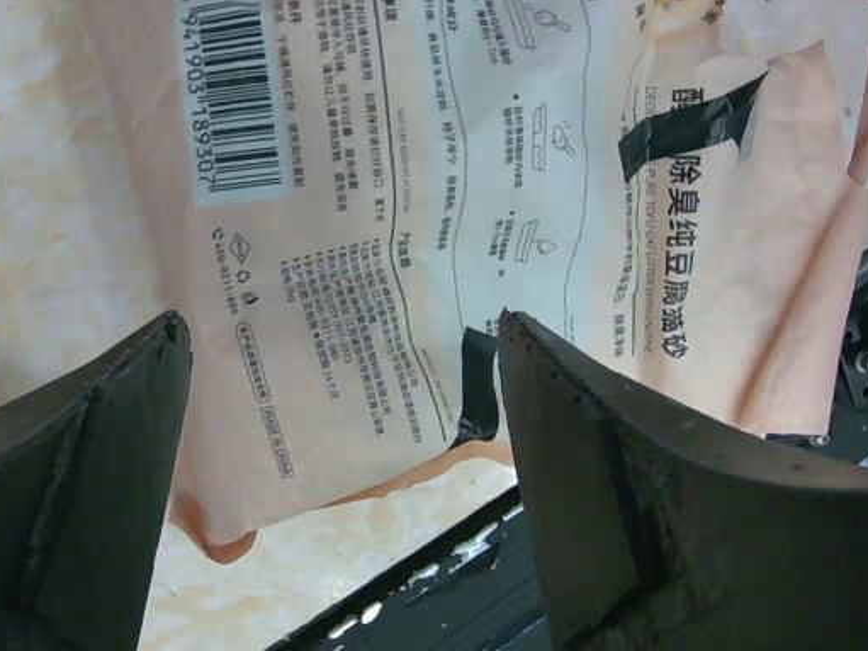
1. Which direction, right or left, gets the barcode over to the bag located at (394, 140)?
right
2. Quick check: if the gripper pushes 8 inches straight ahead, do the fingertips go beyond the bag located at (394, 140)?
yes
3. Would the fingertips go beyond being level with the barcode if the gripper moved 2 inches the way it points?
no
